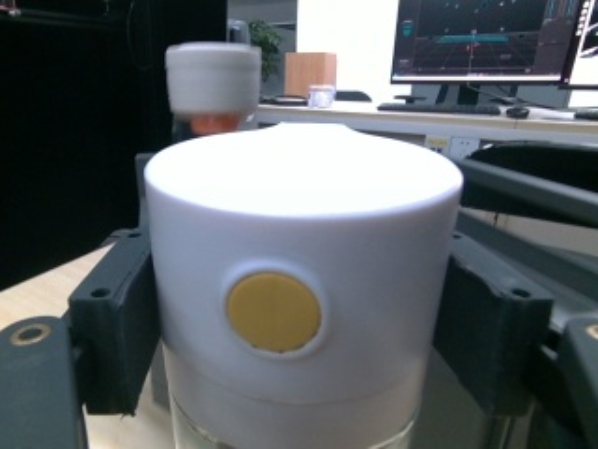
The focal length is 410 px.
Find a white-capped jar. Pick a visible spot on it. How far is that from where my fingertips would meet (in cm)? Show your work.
Where the fingertips would meet: at (285, 248), depth: about 11.2 cm
White-capped jar: at (301, 281), depth: about 6.2 cm
Ahead = object depth - fingertip depth = 6.2 - 11.2 = -5.0 cm
Right of the fingertips: about -0.1 cm
Down from the fingertips: about 0.2 cm
Distance = sqrt(ahead^2 + right^2 + down^2) = sqrt((-5.0)^2 + (-0.1)^2 + 0.2^2) = 5.0 cm
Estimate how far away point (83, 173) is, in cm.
155.4
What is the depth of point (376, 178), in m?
0.069
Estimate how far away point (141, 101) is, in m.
1.692
